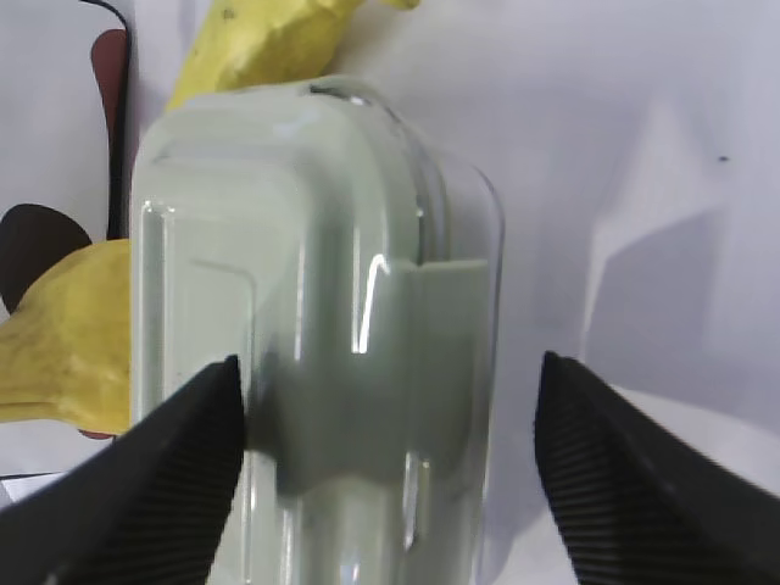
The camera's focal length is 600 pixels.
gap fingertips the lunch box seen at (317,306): 0.03 m
